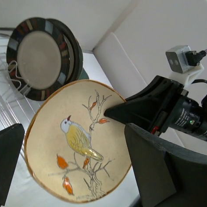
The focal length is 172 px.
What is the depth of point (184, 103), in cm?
28.5
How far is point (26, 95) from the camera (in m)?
0.52
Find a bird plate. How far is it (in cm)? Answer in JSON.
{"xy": [79, 140], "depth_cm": 28.9}
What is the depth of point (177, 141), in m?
0.79
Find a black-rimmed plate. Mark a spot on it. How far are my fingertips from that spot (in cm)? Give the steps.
Where the fingertips would meet: pixel (73, 126), depth ≈ 14.9 cm
Black-rimmed plate: pixel (38, 57), depth ≈ 47.3 cm
Ahead = object depth − fingertip depth = 47.3 − 14.9 = 32.4 cm
Right of the fingertips ≈ -10.9 cm
Down from the fingertips ≈ -15.6 cm
Distance = √(ahead² + right² + down²) = √(32.4² + (-10.9)² + (-15.6)²) = 37.6 cm
